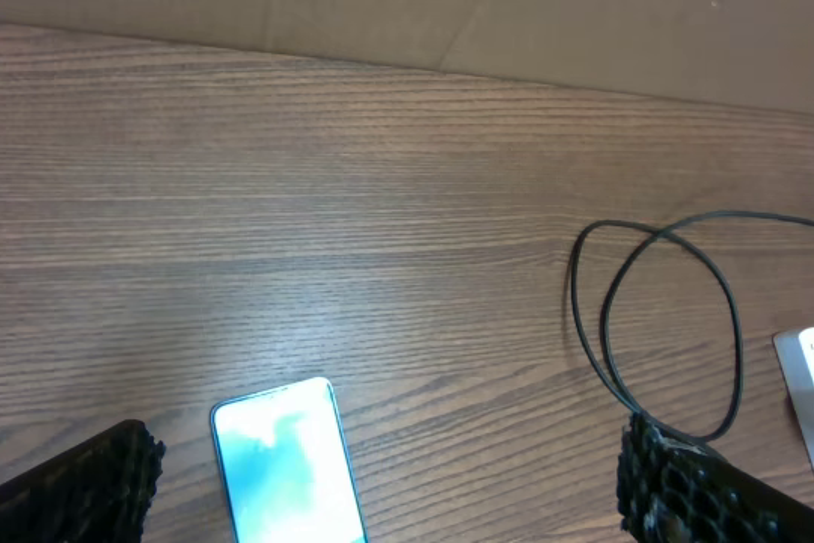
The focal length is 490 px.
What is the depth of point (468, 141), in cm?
41.6
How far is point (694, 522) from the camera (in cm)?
7.6
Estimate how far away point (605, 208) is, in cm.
44.8
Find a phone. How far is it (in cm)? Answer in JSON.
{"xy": [279, 439], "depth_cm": 30.1}
